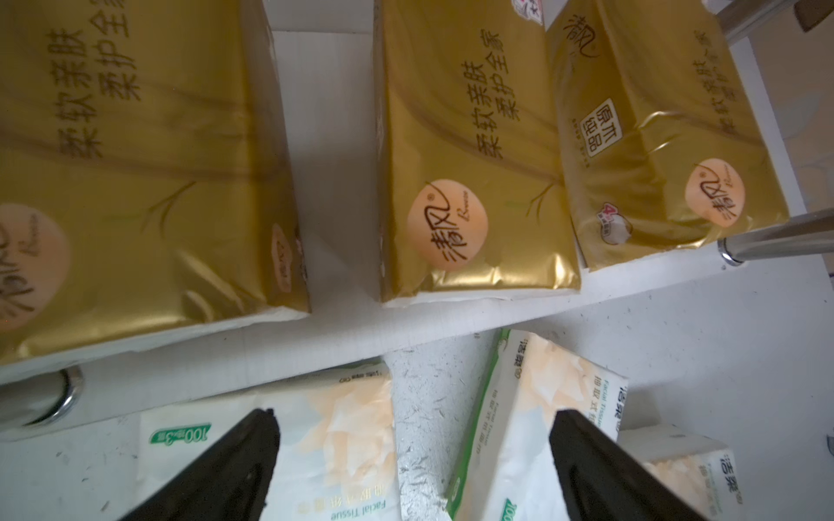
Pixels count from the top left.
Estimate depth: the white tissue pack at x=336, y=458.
16.2 cm
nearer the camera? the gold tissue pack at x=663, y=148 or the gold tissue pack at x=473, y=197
The gold tissue pack at x=473, y=197
